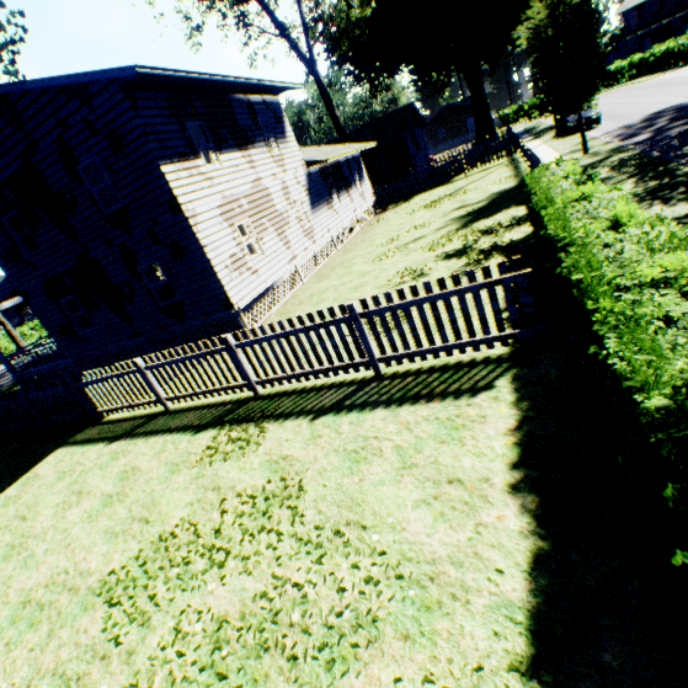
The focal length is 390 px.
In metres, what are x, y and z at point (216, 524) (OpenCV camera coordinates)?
(-1.92, 2.70, 5.86)

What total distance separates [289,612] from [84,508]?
5866 millimetres

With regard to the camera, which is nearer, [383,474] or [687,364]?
[687,364]

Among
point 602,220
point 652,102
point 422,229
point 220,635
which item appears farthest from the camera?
point 652,102

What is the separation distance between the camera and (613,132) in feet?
71.6

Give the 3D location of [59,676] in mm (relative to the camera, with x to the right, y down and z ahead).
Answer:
(-3332, 3887, 4562)

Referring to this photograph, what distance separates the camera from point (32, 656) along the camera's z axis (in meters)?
4.96

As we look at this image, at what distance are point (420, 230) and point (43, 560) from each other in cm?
1729

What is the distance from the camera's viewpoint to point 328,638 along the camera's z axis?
3.83m

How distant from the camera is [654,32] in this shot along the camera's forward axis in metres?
55.7

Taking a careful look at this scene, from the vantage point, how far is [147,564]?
5666mm

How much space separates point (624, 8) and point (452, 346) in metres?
78.2

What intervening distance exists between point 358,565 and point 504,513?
1.67 meters

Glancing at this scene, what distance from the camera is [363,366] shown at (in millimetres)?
8040

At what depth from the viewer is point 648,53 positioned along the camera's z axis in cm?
4321

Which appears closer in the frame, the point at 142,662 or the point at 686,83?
the point at 142,662

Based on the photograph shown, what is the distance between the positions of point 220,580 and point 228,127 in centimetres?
1544

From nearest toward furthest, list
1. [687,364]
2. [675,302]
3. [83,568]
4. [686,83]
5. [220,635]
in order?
[687,364] < [675,302] < [220,635] < [83,568] < [686,83]

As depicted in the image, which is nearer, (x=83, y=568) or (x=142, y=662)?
(x=142, y=662)

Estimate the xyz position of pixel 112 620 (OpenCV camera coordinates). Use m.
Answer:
(-2.96, 3.53, 4.99)

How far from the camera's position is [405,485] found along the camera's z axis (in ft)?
16.9

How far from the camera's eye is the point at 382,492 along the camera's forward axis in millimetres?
5198

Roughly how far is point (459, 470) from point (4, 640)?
6.69m
